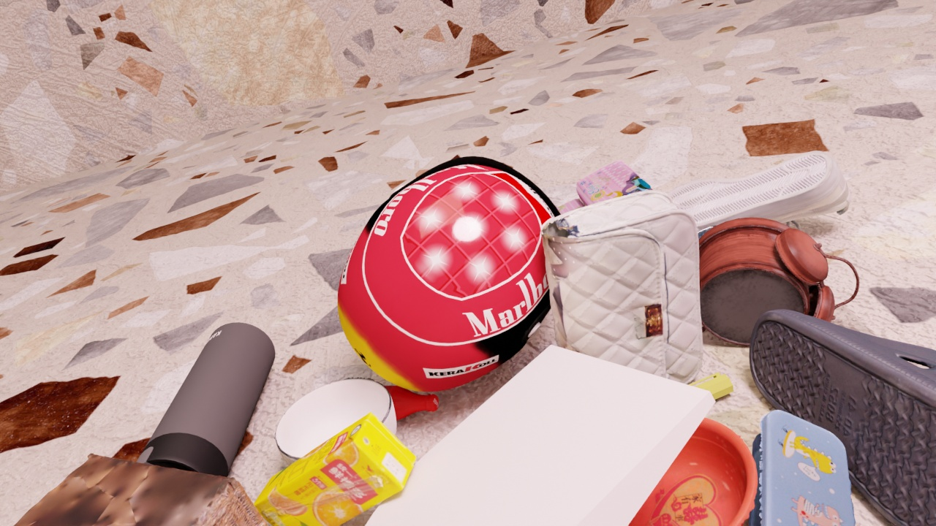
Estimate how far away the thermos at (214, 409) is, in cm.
71.8
